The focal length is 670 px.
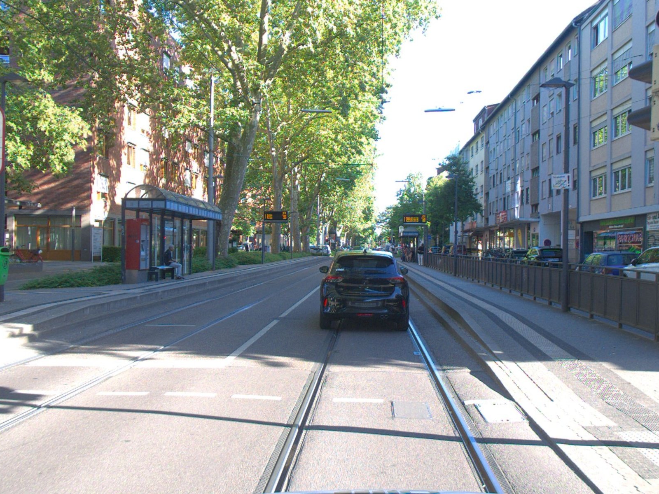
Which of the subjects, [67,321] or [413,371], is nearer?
[413,371]

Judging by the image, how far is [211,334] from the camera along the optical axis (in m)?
11.6

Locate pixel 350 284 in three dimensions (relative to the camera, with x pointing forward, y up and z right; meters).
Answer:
(11.83, -0.63, 0.38)

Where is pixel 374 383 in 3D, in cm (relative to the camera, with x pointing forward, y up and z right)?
(747, -146, 51)

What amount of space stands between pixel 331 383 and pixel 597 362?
3.27 meters

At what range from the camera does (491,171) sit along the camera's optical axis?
7265 centimetres

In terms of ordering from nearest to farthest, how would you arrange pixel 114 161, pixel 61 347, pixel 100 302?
pixel 61 347 → pixel 100 302 → pixel 114 161

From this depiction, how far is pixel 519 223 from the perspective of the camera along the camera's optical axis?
196 feet

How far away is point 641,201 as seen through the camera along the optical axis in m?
31.6

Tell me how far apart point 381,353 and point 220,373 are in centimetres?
257

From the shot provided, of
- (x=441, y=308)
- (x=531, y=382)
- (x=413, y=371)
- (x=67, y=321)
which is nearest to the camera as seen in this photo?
(x=531, y=382)

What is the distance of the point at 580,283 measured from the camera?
13033 mm

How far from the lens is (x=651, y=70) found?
213 inches

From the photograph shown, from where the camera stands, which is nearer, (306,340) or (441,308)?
(306,340)

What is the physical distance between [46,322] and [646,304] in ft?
31.6

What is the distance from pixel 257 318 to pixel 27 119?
68.2 ft

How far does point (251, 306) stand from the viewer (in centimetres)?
1689

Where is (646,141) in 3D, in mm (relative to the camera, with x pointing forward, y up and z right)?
(31108, 4793, 15057)

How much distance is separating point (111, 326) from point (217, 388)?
20.1 ft

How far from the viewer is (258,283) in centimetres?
2768

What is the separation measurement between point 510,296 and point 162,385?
11.7m

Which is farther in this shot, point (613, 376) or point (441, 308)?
point (441, 308)

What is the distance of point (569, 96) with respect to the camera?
1338 centimetres
